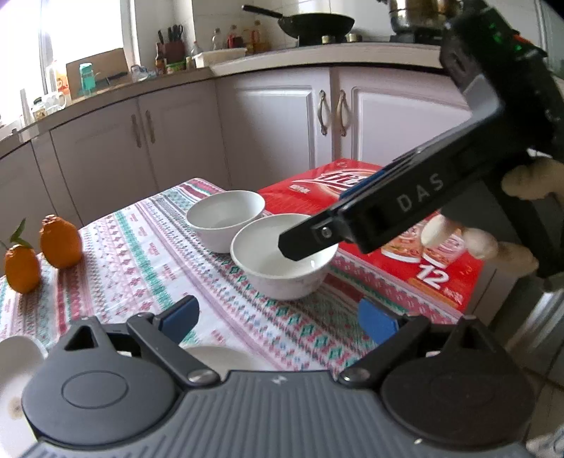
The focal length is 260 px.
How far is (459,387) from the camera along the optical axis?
46mm

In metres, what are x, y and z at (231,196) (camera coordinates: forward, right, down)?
(0.386, -0.071, -0.060)

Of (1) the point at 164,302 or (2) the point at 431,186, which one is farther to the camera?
(1) the point at 164,302

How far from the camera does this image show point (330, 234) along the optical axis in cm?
12.9

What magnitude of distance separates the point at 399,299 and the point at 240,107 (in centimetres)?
100.3

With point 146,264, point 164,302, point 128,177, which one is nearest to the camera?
point 164,302

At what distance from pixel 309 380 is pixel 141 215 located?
0.500 metres

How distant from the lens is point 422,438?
0.035m

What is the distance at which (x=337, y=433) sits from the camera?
41mm

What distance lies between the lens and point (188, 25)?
102.5 cm

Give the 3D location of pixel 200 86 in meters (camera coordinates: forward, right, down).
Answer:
(0.979, -0.347, -0.662)

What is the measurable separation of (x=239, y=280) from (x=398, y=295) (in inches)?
7.16

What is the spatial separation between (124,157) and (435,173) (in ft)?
3.611

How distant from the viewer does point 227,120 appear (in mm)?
1106

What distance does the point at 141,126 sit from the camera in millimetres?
889

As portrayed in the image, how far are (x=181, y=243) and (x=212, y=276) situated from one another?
0.325 ft

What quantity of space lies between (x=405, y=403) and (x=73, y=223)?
116.1cm

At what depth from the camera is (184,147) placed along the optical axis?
1.070 metres

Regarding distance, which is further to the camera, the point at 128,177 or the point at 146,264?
the point at 128,177

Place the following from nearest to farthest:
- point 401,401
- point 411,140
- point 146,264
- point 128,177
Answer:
point 401,401, point 146,264, point 411,140, point 128,177

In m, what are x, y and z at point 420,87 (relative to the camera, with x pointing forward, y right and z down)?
(0.492, 0.341, -0.360)

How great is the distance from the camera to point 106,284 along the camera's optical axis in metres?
0.307

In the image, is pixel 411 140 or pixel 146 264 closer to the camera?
pixel 146 264
